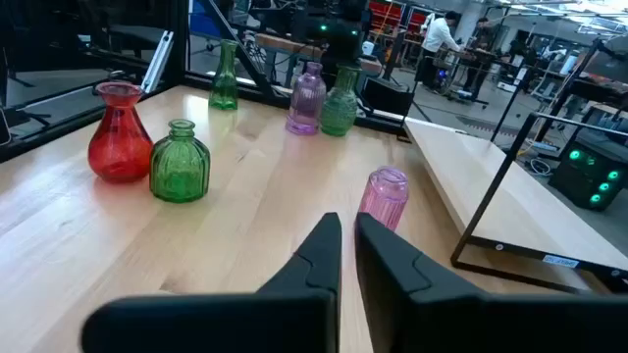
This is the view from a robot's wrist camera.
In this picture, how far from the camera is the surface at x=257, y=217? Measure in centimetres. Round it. ~35 cm
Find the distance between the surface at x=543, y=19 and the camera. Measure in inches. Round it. ~132 in
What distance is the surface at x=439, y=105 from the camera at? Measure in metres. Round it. ~3.44 m
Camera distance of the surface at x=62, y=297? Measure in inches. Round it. ~9 in
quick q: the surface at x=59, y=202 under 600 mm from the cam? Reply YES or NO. YES
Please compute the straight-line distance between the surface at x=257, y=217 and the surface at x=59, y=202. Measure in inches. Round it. ~7 in
